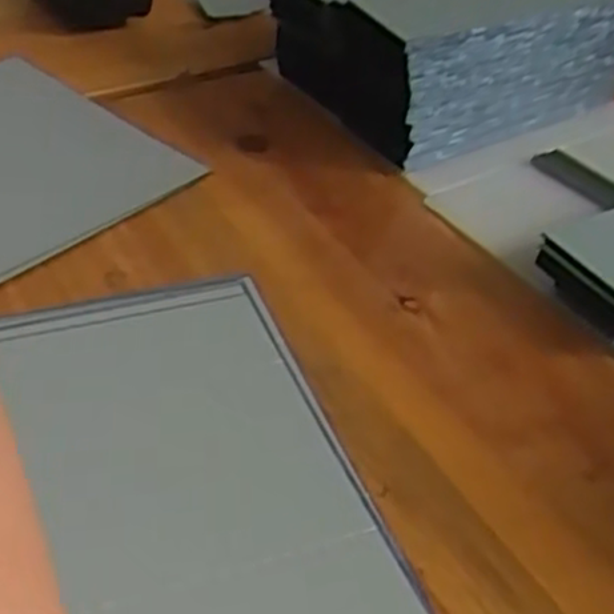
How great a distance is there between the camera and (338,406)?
0.338m

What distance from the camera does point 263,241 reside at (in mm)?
403

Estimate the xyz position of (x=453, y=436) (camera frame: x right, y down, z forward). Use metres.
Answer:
(0.053, 0.047, 0.331)

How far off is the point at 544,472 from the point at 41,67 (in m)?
0.358

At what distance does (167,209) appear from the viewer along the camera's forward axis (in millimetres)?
422

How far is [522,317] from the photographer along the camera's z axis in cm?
38.3

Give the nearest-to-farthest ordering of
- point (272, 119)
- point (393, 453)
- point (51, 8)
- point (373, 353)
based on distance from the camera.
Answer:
point (393, 453)
point (373, 353)
point (272, 119)
point (51, 8)

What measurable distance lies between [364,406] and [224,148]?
0.592ft

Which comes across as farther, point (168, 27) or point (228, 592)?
point (168, 27)

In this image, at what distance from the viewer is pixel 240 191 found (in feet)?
1.429

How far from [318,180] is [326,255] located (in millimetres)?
59

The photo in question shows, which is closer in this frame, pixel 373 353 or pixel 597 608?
pixel 597 608

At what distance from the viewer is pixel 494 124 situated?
0.473 meters

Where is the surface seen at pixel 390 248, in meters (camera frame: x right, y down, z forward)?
(0.037, -0.026, 0.407)

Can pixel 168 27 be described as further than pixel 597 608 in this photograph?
Yes

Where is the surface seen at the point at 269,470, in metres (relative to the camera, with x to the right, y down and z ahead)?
(-0.015, 0.068, 0.372)

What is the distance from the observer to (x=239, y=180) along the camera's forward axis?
0.443 metres

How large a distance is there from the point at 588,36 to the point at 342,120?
0.131m

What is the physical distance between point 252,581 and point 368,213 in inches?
6.81

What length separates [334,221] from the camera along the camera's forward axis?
0.415m

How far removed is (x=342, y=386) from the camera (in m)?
0.347

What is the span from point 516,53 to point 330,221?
0.130 meters

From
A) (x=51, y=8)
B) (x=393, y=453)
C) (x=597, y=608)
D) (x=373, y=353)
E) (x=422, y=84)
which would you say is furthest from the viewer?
(x=51, y=8)
